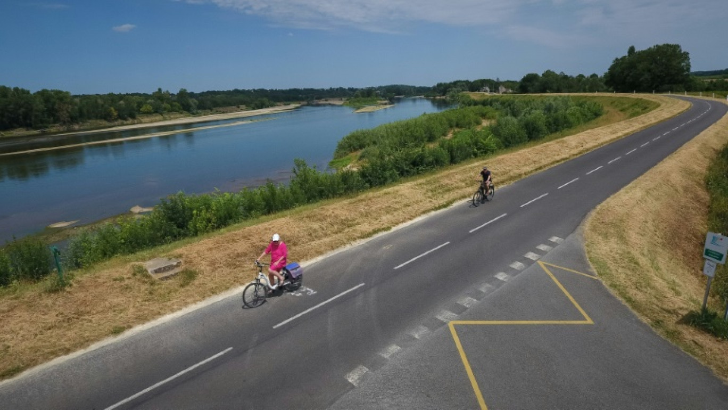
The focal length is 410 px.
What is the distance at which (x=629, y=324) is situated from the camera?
10273mm

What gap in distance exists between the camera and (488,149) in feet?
119

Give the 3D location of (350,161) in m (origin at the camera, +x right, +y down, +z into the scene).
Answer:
(-1.63, -5.20, 49.19)

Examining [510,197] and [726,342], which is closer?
[726,342]

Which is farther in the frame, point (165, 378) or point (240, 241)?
point (240, 241)

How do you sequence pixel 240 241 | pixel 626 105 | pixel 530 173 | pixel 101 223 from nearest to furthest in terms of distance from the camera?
pixel 240 241 < pixel 530 173 < pixel 101 223 < pixel 626 105

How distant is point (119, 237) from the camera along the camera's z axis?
1822 centimetres

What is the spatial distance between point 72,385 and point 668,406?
11.7 meters

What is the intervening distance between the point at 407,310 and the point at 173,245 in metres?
10.1

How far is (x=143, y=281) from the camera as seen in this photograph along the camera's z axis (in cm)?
1272

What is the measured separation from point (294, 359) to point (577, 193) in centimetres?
1875

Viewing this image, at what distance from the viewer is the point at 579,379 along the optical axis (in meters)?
8.30

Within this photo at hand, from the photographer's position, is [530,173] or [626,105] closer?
[530,173]

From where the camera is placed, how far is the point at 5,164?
58938 mm

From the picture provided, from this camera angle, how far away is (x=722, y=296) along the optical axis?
46.5 ft

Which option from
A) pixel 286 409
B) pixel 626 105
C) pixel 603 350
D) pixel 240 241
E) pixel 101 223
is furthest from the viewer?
pixel 626 105

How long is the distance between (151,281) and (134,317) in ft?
6.42

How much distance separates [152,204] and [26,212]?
10452mm

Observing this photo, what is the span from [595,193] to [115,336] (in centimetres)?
2205

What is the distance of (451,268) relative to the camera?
13.5 m

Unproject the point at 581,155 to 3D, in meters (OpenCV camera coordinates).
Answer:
(17.01, -3.88, 32.00)

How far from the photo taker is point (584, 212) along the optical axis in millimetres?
18938

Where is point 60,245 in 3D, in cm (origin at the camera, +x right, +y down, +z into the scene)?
(-1995, 268, 2694)
